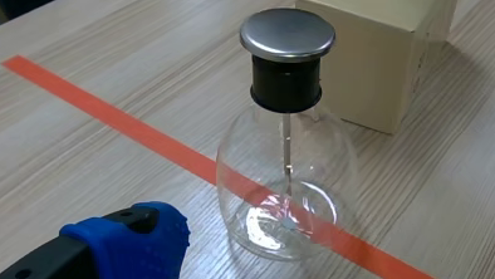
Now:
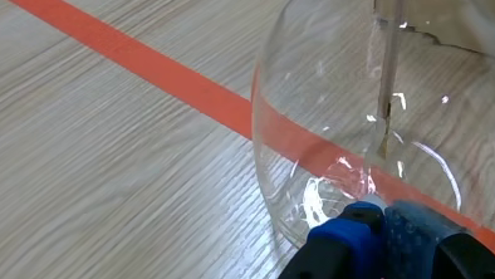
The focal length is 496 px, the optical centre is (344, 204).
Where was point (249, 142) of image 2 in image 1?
[214, 187]
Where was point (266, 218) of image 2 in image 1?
[225, 231]
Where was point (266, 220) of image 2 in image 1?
[225, 233]
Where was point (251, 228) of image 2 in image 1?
[216, 237]
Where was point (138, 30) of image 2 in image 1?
[142, 113]
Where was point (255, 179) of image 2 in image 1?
[218, 209]
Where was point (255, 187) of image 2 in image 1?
[218, 214]
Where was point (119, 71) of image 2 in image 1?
[131, 141]
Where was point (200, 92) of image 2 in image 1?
[184, 155]
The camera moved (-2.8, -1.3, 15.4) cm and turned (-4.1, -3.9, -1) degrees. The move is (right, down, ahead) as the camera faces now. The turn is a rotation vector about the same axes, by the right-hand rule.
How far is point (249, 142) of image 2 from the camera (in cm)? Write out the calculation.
Match in image 1: (214, 187)
Lens distortion: small
Without the rotation = (214, 187) rotated by (4.1, 3.9, 1) degrees = (250, 150)
Shift in y = 150 − 142 = 8 px, too small to triangulate
Depth ≈ 23.2 cm
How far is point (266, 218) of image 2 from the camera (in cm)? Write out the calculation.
Match in image 1: (225, 231)
Lens distortion: small
Without the rotation = (225, 231) rotated by (4.1, 3.9, 1) degrees = (260, 194)
Shift in y = 194 − 218 = -24 px
Pixels from centre = 194 − 204 = -10 px
Depth = (focal length × move down − pixels from centre × move ahead) ÷ shift = (496 × (-1.3) − (-10) × 15.4) ÷ (-24) = (-644.8 − (-154)) ÷ (-24) = -490.8 ÷ (-24) = 20.4 cm
